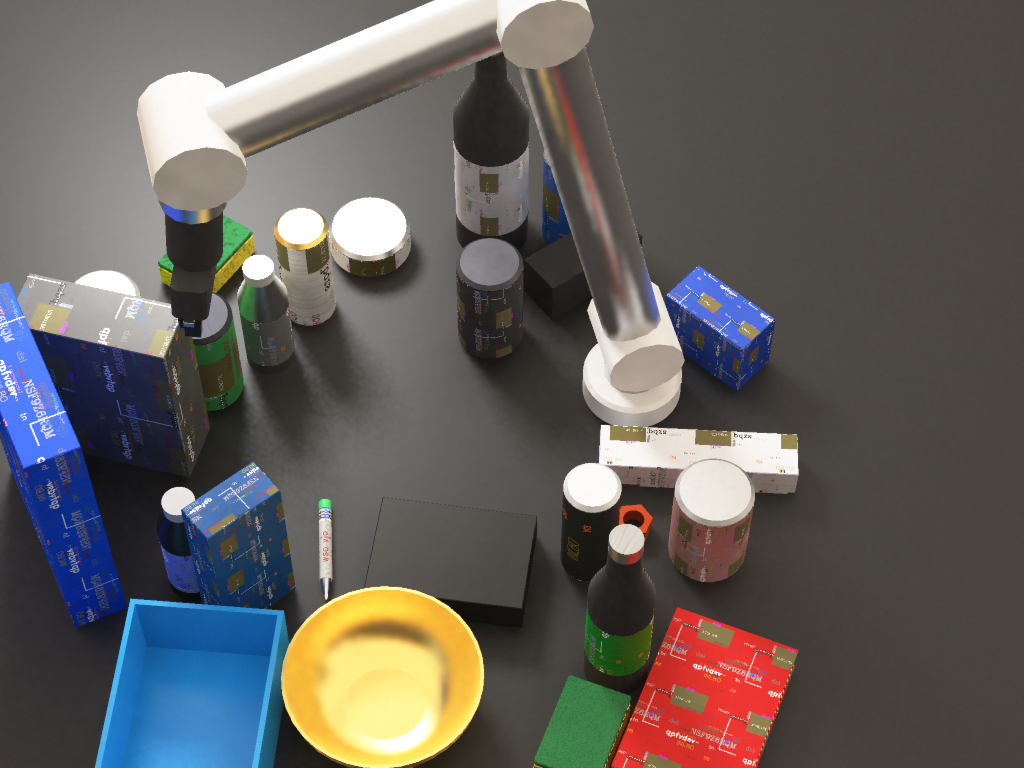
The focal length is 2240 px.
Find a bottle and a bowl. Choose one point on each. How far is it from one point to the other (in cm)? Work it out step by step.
Bottle: pixel (620, 615), depth ≈ 194.2 cm
Bowl: pixel (382, 678), depth ≈ 206.6 cm
Difference across the image ≈ 22.5 cm
Depth difference = 206.6 − 194.2 = 12.4 cm
Straight-line distance = √(difference across the image² + depth difference²) = √(22.5² + 12.4²) = 25.7 cm
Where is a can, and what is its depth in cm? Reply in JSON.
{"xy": [588, 518], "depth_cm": 203.0}
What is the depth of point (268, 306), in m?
2.18
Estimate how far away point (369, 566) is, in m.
2.10
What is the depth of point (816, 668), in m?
2.08
